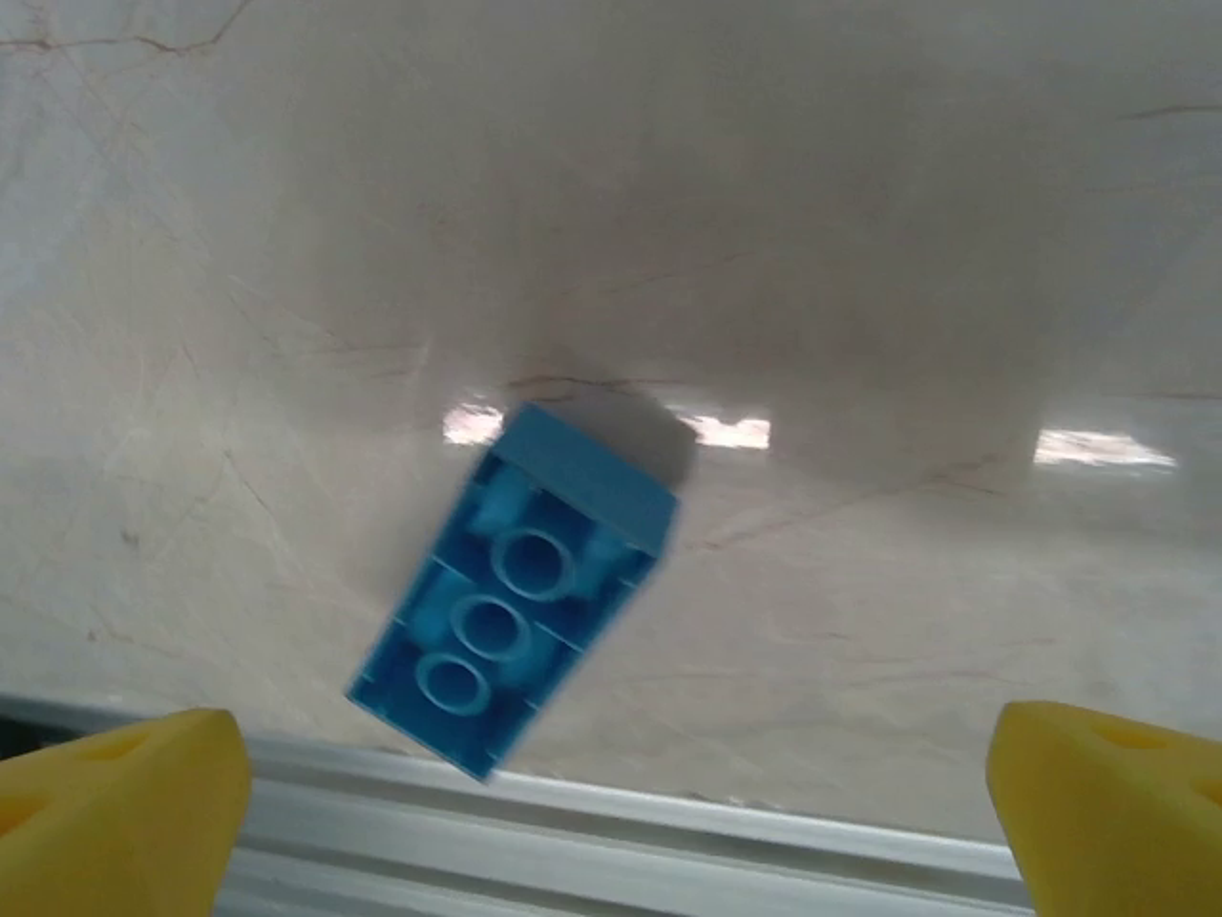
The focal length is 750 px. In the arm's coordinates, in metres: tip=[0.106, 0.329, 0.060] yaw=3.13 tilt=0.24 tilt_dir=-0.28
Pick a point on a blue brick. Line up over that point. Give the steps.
Blue brick: pixel (554, 533)
Going straight down, the gripper lands at: (674, 552)
Gap right in the picture ~ -0.016 m
Gap up in the picture ~ 0.013 m
Picture right, in the arm's axes = (cos(yaw), sin(yaw)) = (cos(3.13), sin(3.13)) = (-1.000, 0.012)
Picture up, in the arm's axes = (-sin(yaw), cos(yaw)) = (-0.012, -1.000)
Move = gap right * picture right + gap up * picture up = -0.016 * (-1.000, 0.012) + 0.013 * (-0.012, -1.000) = (0.016, -0.013) m
Target = tip + move = (0.106, 0.329) + (0.016, -0.013) = (0.122, 0.316) m
Distance to move = sqrt(0.016**2 + (-0.013)**2) = 0.021 m
Lined up already (within 0.02 m)? 0.021 >= 0.02, so no
